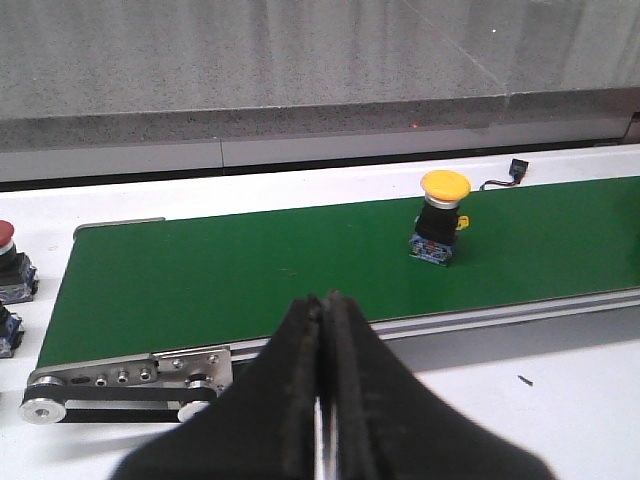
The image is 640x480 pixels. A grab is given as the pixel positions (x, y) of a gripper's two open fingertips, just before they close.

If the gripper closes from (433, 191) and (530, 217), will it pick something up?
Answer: No

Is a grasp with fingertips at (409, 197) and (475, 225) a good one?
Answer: Yes

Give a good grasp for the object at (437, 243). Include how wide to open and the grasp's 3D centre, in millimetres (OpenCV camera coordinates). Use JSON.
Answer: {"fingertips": [[403, 204], [476, 219]], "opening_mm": 60, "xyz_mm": [98, -5, 407]}

